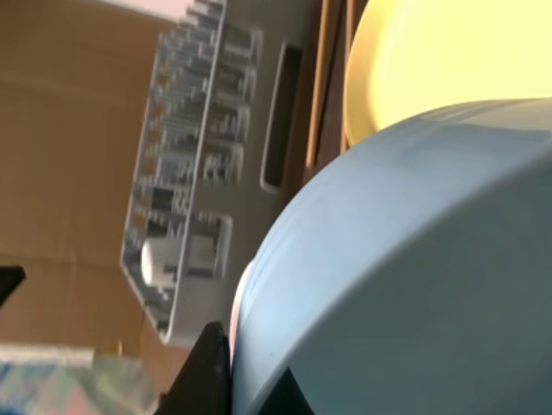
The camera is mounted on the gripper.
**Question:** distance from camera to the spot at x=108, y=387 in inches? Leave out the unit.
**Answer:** 41.7

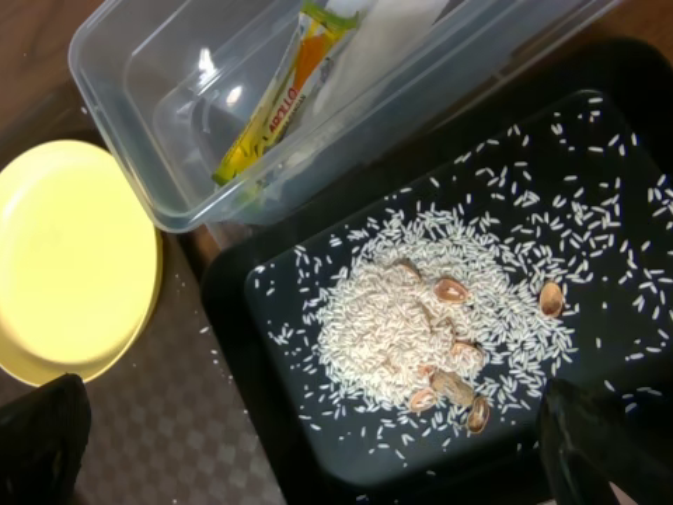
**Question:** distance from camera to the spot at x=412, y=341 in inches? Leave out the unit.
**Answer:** 10.4

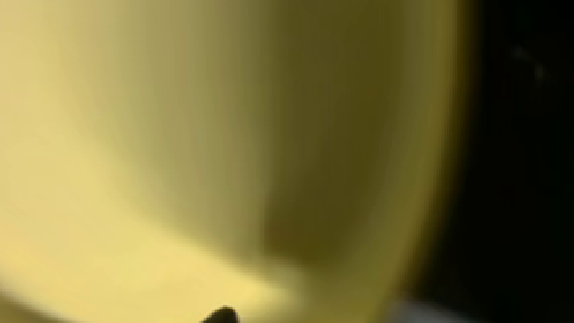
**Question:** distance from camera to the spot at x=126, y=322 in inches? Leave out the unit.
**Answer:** 5.5

